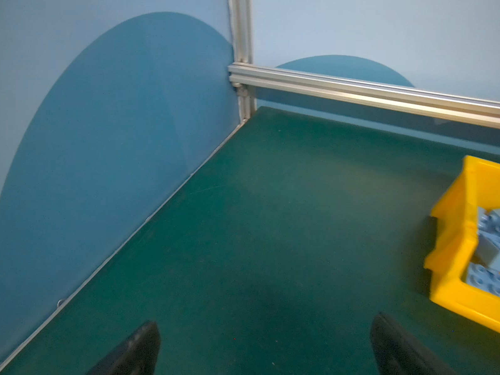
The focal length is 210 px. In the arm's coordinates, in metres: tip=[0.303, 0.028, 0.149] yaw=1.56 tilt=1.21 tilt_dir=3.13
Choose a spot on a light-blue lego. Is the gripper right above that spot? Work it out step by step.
Light-blue lego: at (483, 277)
Where the gripper would land: (258, 369)
Error right in the picture: about 0.250 m
Error up in the picture: about 0.074 m
Picture right, in the arm's axes = (cos(yaw), sin(yaw)) = (cos(1.56), sin(1.56)) = (0.011, 1.000)
Picture up, in the arm's axes = (-sin(yaw), cos(yaw)) = (-1.000, 0.011)
Move = error right * picture right + error up * picture up = 0.250 * (0.011, 1.000) + 0.074 * (-1.000, 0.011) = (-0.071, 0.251) m
New position = tip + move = (0.303, 0.028) + (-0.071, 0.251) = (0.232, 0.279) m
Distance to move = sqrt((-0.071)^2 + 0.251^2) = 0.261 m
Lined up (within 0.02 m)? 0.261 >= 0.02, so no
